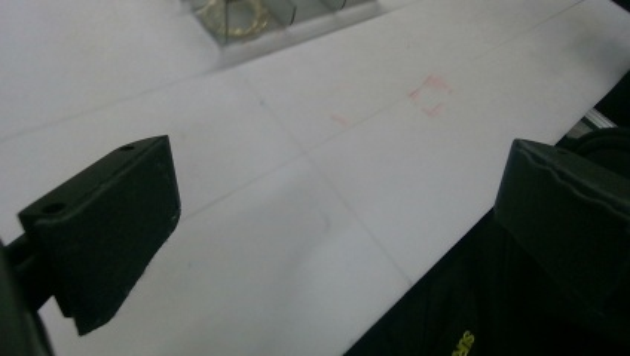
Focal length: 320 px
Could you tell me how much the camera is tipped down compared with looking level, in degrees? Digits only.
58

